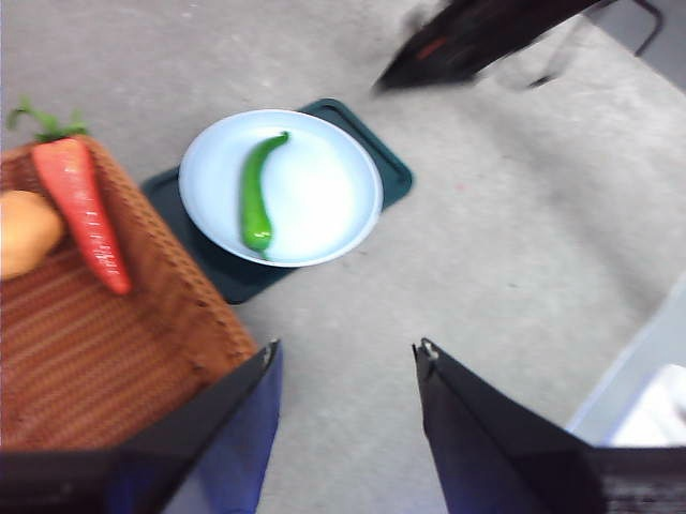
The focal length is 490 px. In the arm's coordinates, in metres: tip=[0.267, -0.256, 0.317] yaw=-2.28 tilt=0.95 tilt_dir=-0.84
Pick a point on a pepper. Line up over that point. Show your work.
Pepper: pixel (254, 193)
Spot straight below the gripper: (287, 499)
Error right in the image ≈ -0.053 m
Error up in the image ≈ 0.269 m
Image right, in the arm's axes = (cos(yaw), sin(yaw)) = (cos(-2.28), sin(-2.28)) = (-0.651, -0.759)
Image up, in the arm's axes = (-sin(yaw), cos(yaw)) = (0.759, -0.651)
Move = error right × image right + error up × image up = -0.053 × (-0.651, -0.759) + 0.269 × (0.759, -0.651) = (0.239, -0.135) m
Goal = tip + move = (0.267, -0.256) + (0.239, -0.135) = (0.506, -0.391) m
Length of the move = √(0.239² + (-0.135)²) = 0.274 m
Lined up to begin with (within 0.02 m)? 0.274 ≥ 0.02, so no
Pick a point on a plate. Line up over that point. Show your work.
Plate: pixel (321, 203)
Spot straight below the gripper: (287, 499)
Error right in the image ≈ 0.016 m
Error up in the image ≈ 0.281 m
Image right, in the arm's axes = (cos(yaw), sin(yaw)) = (cos(-2.28), sin(-2.28)) = (-0.651, -0.759)
Image up, in the arm's axes = (-sin(yaw), cos(yaw)) = (0.759, -0.651)
Move = error right × image right + error up × image up = 0.016 × (-0.651, -0.759) + 0.281 × (0.759, -0.651) = (0.203, -0.195) m
Goal = tip + move = (0.267, -0.256) + (0.203, -0.195) = (0.470, -0.451) m
Length of the move = √(0.203² + (-0.195)²) = 0.281 m
Lined up to begin with (within 0.02 m)? 0.281 ≥ 0.02, so no
